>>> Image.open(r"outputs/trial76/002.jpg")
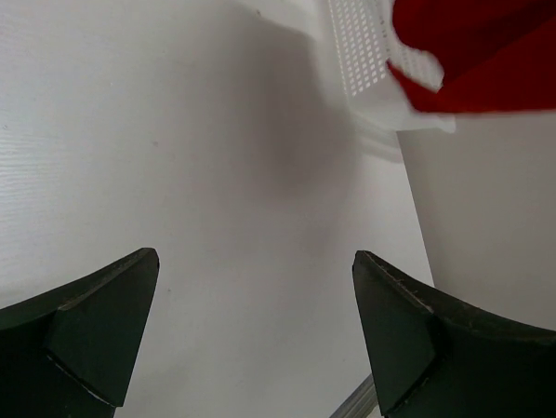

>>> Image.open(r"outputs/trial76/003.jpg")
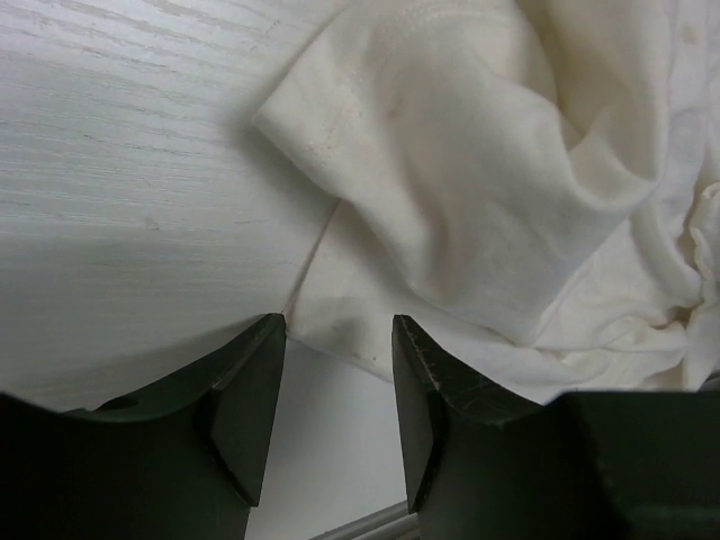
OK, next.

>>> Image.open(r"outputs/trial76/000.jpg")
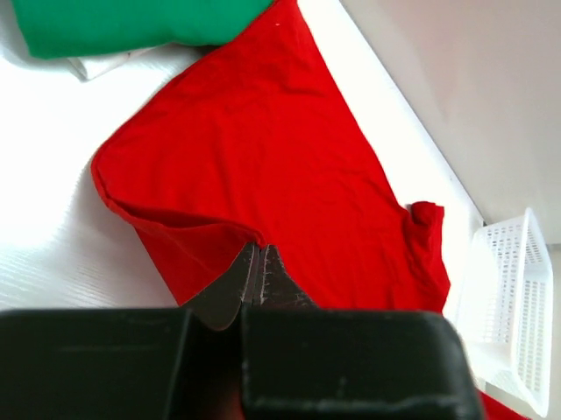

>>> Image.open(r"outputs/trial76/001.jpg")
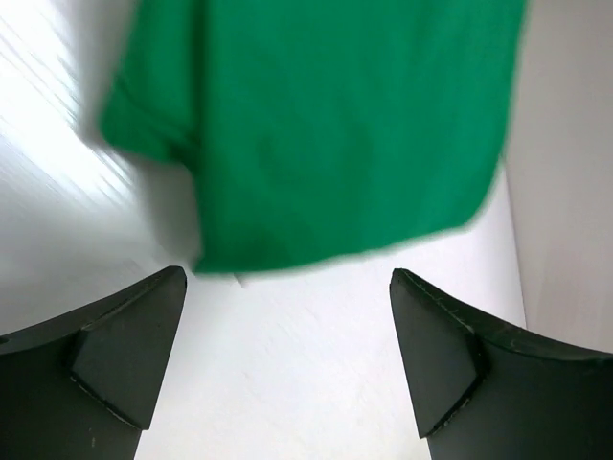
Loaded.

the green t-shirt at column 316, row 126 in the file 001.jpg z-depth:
7.5 in
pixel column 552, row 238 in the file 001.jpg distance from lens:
19.5 in
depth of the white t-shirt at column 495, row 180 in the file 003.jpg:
4.9 in
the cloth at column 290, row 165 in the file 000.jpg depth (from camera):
14.6 in
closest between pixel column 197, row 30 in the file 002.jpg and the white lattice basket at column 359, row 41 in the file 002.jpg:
Pixel column 197, row 30 in the file 002.jpg
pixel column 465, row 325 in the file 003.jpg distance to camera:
7.9 in
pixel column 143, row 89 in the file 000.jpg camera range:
10.5 in
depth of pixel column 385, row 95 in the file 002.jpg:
21.1 in
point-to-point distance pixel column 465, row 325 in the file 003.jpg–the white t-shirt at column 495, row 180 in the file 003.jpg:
3.6 in
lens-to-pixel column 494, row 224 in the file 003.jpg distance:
5.1 in
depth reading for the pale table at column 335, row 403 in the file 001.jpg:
12.0 in
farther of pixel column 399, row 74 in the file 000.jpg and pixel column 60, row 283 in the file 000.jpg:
Pixel column 399, row 74 in the file 000.jpg
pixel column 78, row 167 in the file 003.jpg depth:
4.3 in
